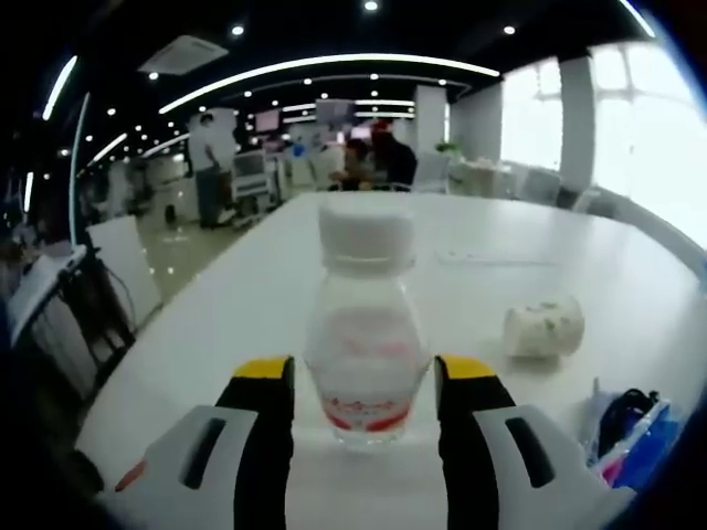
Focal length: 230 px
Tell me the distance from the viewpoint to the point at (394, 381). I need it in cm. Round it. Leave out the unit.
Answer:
8
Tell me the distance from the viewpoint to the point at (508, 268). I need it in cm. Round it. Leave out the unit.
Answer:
37
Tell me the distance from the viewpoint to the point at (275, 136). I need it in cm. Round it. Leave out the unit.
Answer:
281
